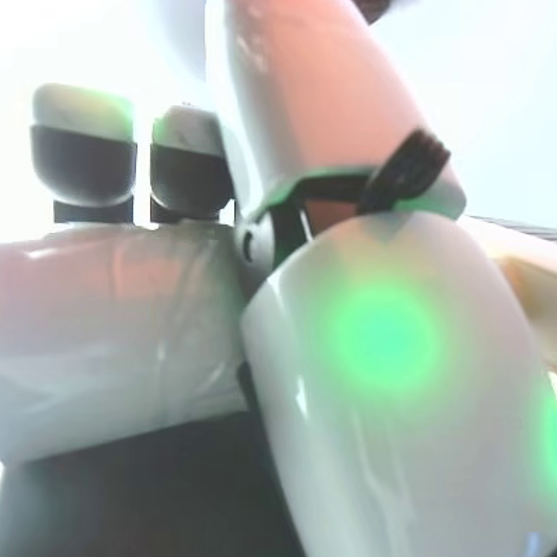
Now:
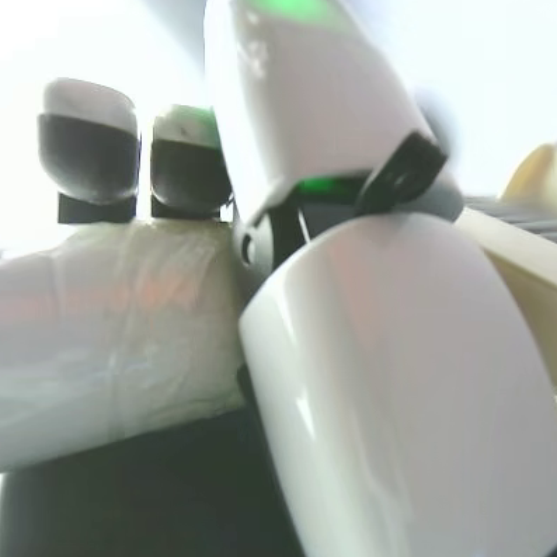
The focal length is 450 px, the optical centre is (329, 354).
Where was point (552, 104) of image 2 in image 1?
[467, 180]
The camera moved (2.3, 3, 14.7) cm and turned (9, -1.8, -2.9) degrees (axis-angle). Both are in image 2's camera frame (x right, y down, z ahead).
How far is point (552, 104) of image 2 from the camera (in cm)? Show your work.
Same point in image 1: (467, 180)
Lens distortion: too large to triangulate
Depth by eye ~ 16.4 cm
